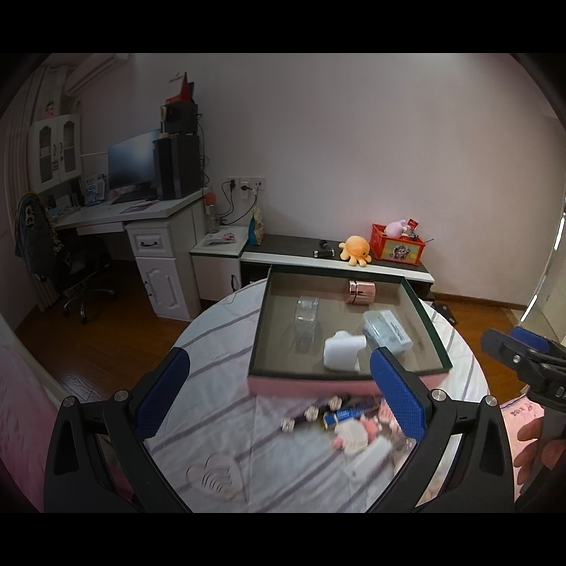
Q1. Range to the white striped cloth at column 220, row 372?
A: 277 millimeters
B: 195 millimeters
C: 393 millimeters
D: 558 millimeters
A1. A

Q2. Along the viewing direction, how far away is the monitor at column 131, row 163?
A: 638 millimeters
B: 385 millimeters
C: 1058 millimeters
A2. C

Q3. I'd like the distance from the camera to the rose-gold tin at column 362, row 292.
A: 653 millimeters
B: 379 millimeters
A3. B

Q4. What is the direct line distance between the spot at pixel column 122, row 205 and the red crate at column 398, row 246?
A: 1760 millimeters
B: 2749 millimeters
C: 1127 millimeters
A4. A

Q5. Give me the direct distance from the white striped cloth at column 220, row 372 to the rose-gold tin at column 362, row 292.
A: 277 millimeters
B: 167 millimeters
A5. A

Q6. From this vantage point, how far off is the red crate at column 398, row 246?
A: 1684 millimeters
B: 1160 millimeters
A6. B

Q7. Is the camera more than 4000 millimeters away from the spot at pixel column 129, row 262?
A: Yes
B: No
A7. B

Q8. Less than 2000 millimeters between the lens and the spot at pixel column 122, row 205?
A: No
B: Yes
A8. B

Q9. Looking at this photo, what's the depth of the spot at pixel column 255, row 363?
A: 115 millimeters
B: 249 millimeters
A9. B

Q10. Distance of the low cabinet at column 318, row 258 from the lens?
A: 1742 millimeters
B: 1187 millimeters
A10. B

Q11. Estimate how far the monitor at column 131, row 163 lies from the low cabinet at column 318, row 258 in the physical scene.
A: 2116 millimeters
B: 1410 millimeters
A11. B

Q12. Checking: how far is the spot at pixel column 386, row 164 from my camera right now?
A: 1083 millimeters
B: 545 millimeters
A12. A

